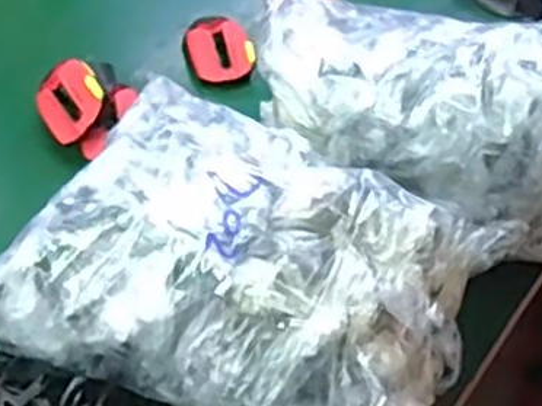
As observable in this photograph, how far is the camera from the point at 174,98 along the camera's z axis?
0.652 meters

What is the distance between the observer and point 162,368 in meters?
0.552

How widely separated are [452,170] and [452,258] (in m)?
0.081

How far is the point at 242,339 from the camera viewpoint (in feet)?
1.724

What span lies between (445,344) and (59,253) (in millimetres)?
251

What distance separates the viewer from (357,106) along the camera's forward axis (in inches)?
25.45

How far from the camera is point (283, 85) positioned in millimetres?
680

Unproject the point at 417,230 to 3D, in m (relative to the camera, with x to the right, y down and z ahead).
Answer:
(0.097, 0.018, 0.568)

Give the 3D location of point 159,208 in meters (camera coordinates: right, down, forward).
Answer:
(-0.069, 0.003, 0.557)

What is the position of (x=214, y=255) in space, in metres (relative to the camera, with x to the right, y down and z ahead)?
(-0.033, 0.031, 0.536)

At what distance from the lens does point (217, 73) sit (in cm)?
89.1

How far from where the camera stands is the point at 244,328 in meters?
0.525

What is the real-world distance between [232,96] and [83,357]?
40.0 centimetres

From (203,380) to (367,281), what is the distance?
4.59 inches

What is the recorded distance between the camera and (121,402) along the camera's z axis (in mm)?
590

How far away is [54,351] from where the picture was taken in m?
0.572
